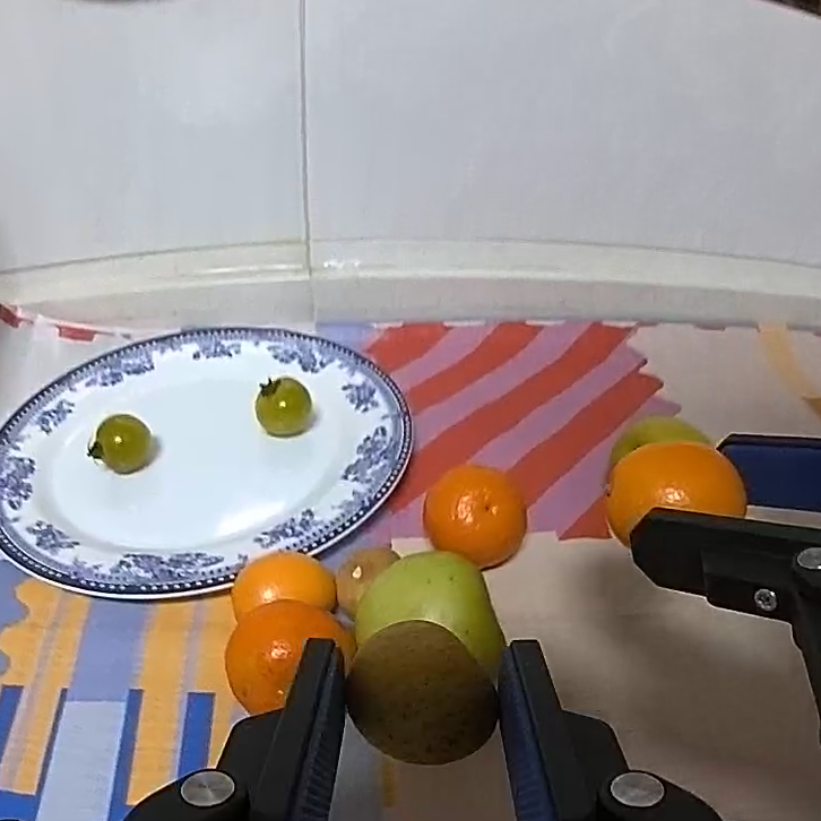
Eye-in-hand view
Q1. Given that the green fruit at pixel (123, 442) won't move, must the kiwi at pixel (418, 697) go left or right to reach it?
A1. left

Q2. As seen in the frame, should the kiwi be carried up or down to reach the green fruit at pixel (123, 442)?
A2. up

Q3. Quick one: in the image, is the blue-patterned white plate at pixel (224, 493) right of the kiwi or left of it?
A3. left

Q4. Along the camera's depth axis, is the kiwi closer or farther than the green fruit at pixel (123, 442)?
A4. closer

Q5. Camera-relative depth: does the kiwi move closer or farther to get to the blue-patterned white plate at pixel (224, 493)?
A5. farther

